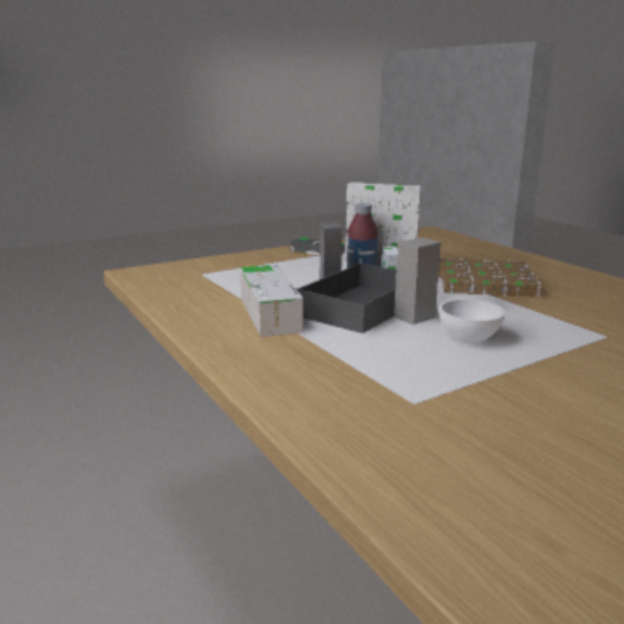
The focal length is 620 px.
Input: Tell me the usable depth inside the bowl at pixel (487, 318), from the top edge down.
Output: 3.7 centimetres
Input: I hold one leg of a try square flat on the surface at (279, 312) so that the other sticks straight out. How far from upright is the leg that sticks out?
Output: 90 deg
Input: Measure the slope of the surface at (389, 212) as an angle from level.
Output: 90 deg
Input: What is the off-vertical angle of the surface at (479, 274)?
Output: 89 deg
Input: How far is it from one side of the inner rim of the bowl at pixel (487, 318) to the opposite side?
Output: 8.1 centimetres
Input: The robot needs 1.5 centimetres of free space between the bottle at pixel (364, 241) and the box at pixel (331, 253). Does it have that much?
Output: yep
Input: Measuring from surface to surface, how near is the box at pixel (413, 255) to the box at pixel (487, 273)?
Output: 10.8 centimetres
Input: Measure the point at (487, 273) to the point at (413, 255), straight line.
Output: 27.0 centimetres
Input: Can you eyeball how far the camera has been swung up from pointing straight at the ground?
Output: 70 deg
